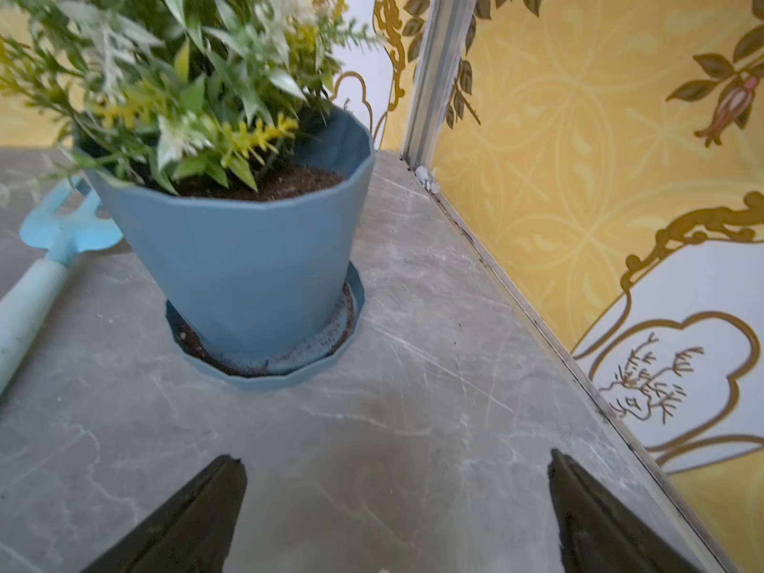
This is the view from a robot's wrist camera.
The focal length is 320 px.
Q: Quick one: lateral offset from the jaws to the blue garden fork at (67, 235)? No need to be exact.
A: 9 inches to the left
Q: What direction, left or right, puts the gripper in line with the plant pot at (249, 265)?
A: left
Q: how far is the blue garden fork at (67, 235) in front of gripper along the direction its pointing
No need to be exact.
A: approx. 6 inches
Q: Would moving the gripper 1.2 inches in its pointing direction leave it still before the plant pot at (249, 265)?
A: yep
